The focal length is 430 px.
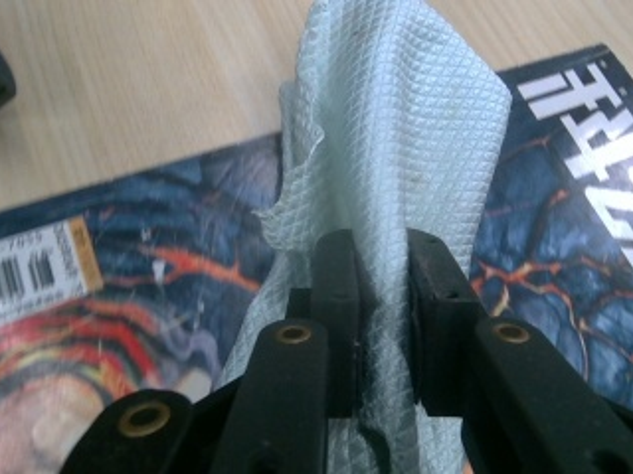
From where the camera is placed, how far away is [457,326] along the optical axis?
0.232 feet

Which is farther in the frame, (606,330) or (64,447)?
(606,330)

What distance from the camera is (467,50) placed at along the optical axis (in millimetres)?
116

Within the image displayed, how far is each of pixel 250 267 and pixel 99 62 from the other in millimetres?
84

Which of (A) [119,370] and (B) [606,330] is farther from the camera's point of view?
(B) [606,330]

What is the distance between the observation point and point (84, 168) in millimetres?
124

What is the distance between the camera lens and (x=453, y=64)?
11.3 centimetres

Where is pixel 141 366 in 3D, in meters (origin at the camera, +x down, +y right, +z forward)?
(0.030, -0.041, 0.103)

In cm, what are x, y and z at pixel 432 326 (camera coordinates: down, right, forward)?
(1.5, 1.9, 7.1)

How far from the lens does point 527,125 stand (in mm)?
150

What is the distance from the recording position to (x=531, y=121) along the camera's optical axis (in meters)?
0.15

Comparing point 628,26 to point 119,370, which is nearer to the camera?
point 119,370

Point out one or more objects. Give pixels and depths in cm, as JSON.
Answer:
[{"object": "magazine", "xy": [568, 228], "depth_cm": 13.7}]

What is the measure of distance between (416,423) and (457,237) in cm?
4.9

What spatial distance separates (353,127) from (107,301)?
0.07 metres

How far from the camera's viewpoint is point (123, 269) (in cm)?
11.0

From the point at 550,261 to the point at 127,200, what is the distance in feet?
0.42

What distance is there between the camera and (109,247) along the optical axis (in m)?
0.11
